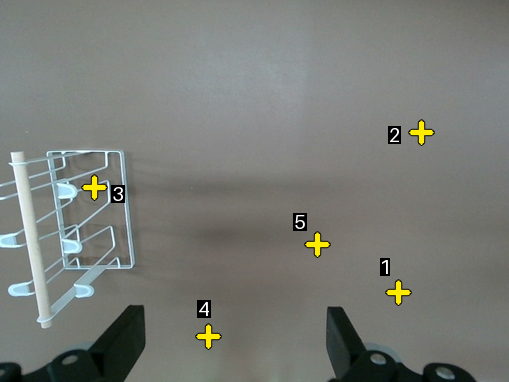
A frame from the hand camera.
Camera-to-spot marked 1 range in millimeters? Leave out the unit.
620

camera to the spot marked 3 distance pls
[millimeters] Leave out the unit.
564

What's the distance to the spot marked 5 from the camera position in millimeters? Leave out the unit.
593

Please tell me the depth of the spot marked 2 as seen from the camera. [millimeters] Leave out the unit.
543

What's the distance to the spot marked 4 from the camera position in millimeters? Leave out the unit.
643

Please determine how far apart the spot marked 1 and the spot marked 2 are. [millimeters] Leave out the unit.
318

